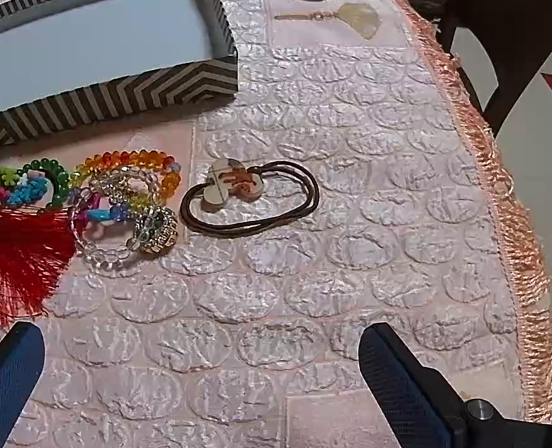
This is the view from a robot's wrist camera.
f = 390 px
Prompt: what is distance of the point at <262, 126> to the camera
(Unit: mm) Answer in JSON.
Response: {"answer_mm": 262}

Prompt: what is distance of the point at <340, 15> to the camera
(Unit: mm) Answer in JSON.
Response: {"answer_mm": 341}

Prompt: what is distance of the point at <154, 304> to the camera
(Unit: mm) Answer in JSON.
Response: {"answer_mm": 197}

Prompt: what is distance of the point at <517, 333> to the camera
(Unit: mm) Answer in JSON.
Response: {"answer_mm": 195}

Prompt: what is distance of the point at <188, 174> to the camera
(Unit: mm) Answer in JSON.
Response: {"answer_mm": 240}

